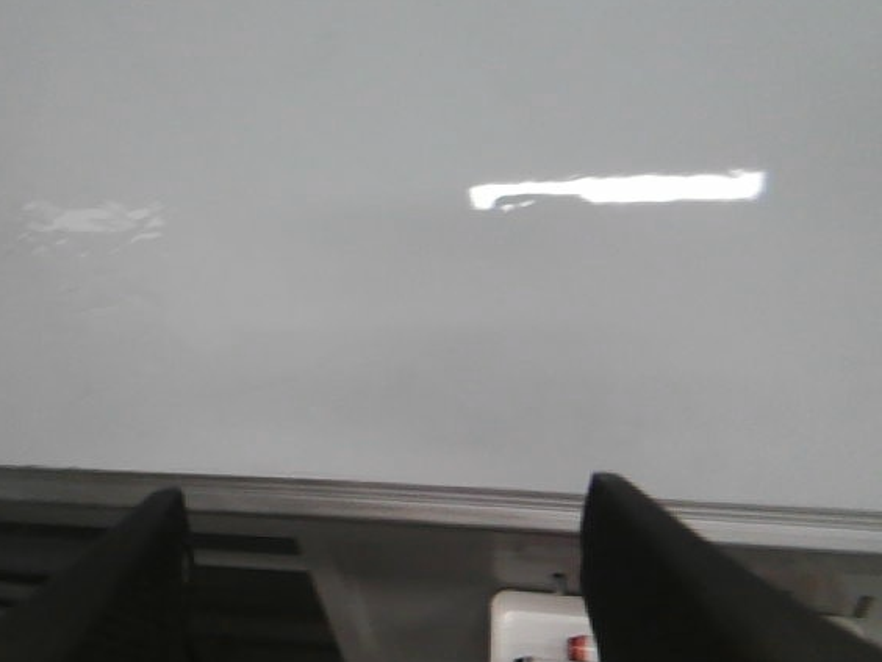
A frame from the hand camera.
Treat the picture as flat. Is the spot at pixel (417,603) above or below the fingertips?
Below

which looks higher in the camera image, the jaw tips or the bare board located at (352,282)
The bare board located at (352,282)

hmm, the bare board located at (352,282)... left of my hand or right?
Left

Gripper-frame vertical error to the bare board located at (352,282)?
3.0 cm down

